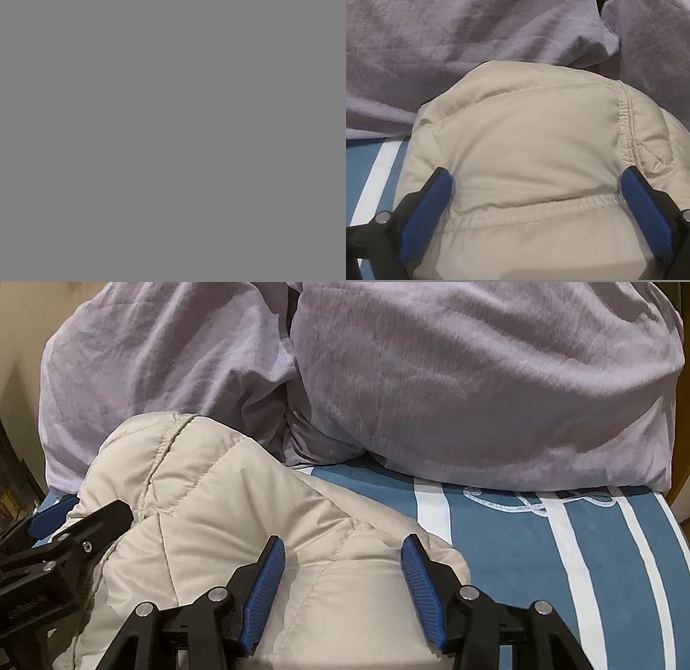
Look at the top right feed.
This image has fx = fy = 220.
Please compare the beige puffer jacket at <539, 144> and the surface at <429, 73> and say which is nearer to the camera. beige puffer jacket at <539, 144>
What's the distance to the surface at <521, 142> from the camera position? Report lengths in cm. 11.0
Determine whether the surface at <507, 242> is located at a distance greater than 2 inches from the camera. Yes.
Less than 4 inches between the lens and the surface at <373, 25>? No.
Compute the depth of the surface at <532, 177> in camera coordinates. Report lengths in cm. 10.8
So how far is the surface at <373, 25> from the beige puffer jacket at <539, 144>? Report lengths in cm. 20.3
